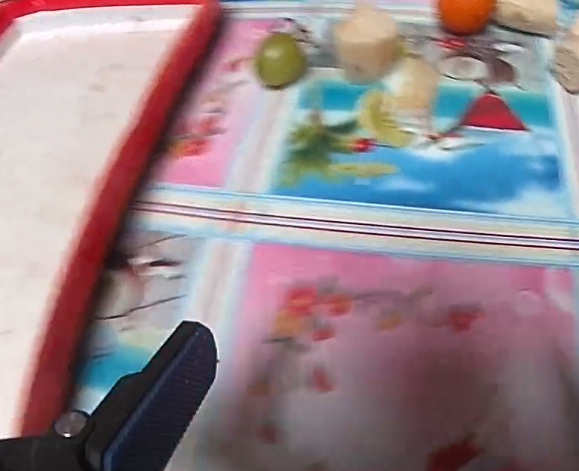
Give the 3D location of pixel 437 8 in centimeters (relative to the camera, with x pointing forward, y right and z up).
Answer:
(21.2, 7.3, 11.8)

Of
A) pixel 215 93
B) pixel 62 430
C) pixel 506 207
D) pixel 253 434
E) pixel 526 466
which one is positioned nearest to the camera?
pixel 62 430

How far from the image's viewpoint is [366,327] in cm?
15.2

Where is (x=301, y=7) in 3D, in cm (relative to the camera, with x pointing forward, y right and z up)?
(25.8, 0.2, 13.7)

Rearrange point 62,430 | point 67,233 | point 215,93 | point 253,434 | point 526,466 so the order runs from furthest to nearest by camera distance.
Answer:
point 215,93, point 67,233, point 253,434, point 526,466, point 62,430

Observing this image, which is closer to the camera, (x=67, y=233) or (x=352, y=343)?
(x=352, y=343)

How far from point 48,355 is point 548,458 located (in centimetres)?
16.5

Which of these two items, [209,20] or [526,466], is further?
[209,20]

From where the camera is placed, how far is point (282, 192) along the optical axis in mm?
187

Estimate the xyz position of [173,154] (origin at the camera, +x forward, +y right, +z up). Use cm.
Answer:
(21.0, -5.5, 3.6)

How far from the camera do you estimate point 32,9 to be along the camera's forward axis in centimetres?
28.3

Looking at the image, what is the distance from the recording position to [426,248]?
0.535 feet

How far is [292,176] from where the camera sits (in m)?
0.191

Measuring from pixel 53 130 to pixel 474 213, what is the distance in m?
0.222

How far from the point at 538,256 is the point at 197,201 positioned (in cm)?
13.8

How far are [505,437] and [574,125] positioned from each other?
0.471ft

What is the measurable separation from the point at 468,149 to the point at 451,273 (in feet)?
0.197

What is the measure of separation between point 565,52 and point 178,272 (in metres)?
0.199

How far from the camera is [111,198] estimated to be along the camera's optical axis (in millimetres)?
174

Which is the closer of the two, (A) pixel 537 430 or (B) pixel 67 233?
(A) pixel 537 430

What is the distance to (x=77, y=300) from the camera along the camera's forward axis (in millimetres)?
158

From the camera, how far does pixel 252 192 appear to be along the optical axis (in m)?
0.190

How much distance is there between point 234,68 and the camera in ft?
0.772
